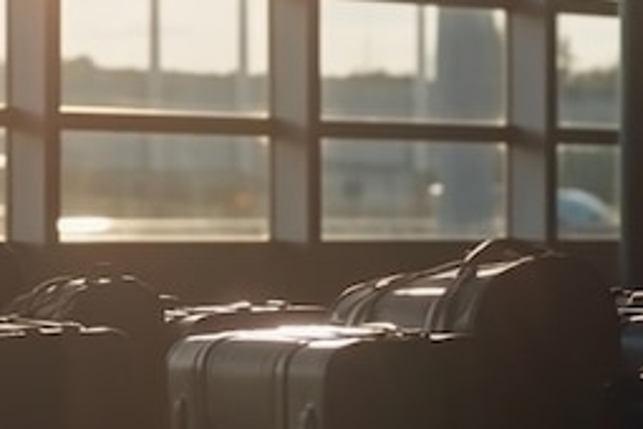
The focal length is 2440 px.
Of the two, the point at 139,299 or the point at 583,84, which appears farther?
the point at 583,84

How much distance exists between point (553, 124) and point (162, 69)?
3611 millimetres

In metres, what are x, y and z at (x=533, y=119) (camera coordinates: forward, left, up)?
(21.00, -1.82, 0.81)

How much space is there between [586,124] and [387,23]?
83.9 inches

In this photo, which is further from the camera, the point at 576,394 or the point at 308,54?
the point at 308,54

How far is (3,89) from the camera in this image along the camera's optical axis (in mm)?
18719

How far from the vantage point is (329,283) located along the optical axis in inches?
776

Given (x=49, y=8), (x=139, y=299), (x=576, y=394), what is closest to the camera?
(x=576, y=394)

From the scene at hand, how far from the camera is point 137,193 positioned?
19256mm

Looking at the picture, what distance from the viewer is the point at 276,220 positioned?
1979 cm

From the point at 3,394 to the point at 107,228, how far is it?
32.1 feet

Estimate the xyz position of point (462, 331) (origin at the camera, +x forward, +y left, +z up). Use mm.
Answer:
(7812, -452, -375)

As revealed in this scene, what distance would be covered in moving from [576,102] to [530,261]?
1359cm

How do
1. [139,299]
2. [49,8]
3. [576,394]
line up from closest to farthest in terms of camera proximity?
[576,394]
[139,299]
[49,8]

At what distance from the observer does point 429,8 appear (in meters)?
20.9

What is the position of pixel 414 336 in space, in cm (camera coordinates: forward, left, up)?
(741, -28, -37)

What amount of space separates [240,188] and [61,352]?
34.5ft

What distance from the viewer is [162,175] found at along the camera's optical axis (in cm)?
1939

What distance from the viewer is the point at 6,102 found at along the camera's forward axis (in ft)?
61.3

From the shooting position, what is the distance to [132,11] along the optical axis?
19399 mm

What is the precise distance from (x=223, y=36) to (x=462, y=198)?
8.73ft

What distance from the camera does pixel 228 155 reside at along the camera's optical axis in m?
19.8

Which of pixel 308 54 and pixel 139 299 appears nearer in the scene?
pixel 139 299
